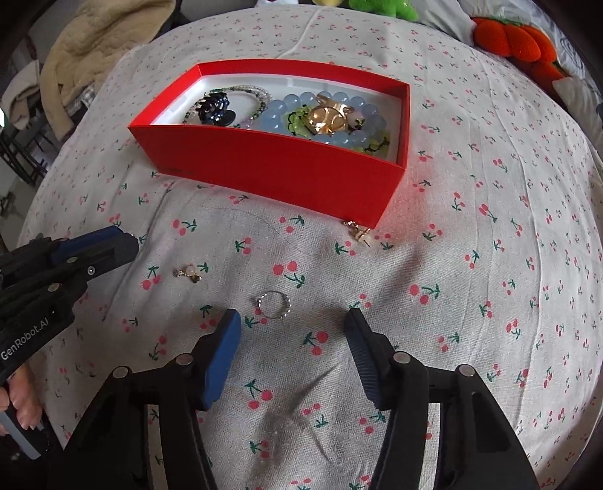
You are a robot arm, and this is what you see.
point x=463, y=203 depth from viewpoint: 0.132 m
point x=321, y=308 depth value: 0.120 m
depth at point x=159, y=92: 0.226 m
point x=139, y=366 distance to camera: 0.107 m
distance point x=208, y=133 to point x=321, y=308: 0.111 m
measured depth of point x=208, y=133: 0.106 m
